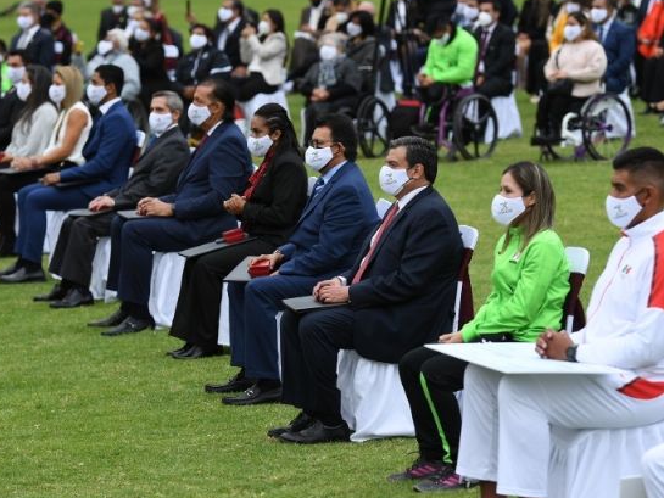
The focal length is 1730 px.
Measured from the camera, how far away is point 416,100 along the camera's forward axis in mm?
18331

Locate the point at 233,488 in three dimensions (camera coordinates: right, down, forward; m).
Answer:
(-0.43, 1.04, 7.54)

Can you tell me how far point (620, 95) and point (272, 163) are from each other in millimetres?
8179

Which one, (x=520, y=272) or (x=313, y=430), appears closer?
(x=520, y=272)

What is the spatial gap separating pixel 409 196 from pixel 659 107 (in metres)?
11.1

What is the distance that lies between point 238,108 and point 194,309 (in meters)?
9.81

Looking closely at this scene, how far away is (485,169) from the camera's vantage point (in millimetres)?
17563

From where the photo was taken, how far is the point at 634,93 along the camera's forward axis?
23943mm

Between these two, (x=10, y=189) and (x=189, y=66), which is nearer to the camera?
(x=10, y=189)

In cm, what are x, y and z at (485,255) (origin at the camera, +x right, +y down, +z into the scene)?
(117, 5, 1322)

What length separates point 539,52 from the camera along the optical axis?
24.5 m

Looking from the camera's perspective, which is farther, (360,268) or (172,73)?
(172,73)

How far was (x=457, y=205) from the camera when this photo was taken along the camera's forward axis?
15.5 meters

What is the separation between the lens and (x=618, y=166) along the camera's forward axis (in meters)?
6.31

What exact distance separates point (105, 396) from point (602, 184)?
7498 millimetres

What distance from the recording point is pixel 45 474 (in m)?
7.93

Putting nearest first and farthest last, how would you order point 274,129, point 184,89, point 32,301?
point 274,129
point 32,301
point 184,89

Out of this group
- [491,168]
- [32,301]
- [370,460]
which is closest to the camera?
[370,460]

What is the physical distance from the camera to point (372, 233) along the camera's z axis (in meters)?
8.44

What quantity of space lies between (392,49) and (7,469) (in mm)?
15054

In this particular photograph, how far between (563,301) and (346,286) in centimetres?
141

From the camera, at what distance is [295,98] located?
26.4m

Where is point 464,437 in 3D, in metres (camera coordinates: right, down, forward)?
(0.51, 0.72, 6.61)
